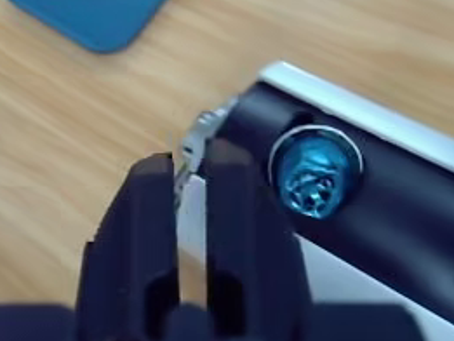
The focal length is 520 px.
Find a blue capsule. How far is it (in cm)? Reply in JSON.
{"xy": [317, 162], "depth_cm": 19.4}
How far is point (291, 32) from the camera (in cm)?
46.9
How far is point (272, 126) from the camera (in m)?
0.214
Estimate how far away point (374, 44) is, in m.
0.451
